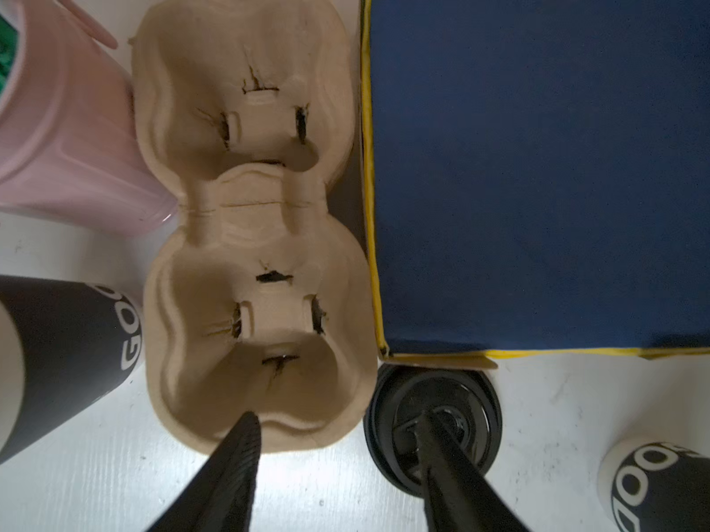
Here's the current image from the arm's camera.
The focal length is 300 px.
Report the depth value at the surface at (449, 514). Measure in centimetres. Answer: Approx. 7.3 centimetres.
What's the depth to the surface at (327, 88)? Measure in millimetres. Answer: Approx. 139 millimetres.
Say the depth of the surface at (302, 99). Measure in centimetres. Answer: Approx. 17.6 centimetres.
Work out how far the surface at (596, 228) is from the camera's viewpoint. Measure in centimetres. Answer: Approx. 16.7 centimetres.
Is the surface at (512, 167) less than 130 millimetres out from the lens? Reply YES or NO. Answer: NO.
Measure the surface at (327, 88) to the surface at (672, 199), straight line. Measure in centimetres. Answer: Approx. 19.1 centimetres.
